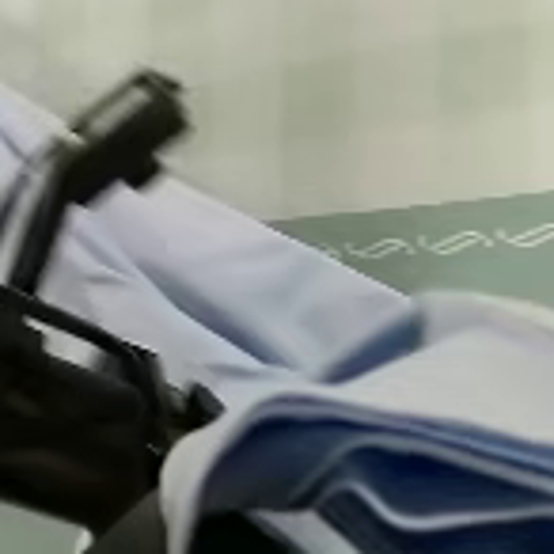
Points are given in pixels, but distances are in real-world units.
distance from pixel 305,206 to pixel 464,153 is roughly seventy-seven millimetres
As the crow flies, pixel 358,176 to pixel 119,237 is one hundred twenty-two millimetres.
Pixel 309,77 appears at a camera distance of four hundred forty-six millimetres.
